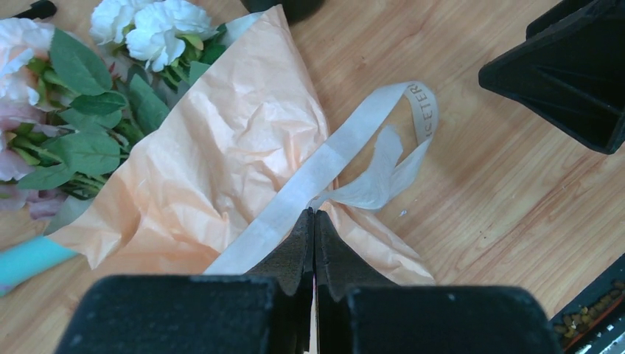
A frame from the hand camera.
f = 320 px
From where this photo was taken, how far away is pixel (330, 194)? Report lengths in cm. 23.1 centimeters.
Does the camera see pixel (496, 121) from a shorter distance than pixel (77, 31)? Yes.
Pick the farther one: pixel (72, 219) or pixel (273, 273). Pixel (72, 219).
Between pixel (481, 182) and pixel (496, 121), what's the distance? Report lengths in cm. 5.5 centimeters.
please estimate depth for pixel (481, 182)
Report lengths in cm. 26.9 centimeters.
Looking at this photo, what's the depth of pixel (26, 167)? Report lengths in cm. 29.0 centimeters.
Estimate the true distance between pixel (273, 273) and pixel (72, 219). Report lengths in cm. 31.0 centimeters.
